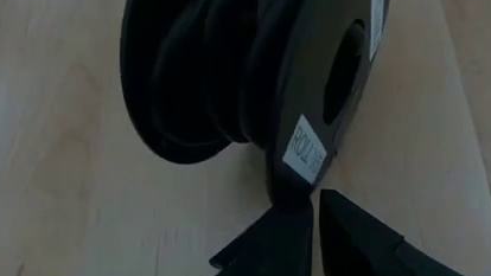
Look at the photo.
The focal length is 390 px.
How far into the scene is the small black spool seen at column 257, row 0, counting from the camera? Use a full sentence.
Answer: The small black spool seen at column 257, row 0 sits 73 millimeters from the camera.
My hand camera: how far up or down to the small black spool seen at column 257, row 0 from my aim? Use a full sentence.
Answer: Looking through the wrist camera, the vertical separation between the gripper's forward line and the small black spool seen at column 257, row 0 is 55 millimeters up.
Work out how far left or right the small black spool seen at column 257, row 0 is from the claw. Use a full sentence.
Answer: The sideways correction needed to align the end effector with the small black spool seen at column 257, row 0 is 14 millimeters left.
